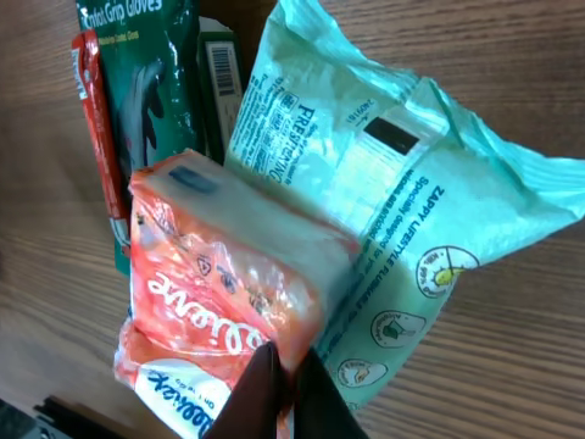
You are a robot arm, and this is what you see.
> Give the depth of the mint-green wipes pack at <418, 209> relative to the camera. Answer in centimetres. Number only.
7.9
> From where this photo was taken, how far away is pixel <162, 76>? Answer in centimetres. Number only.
19.0
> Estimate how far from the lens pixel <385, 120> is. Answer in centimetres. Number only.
8.3
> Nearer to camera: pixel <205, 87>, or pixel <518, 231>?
pixel <518, 231>
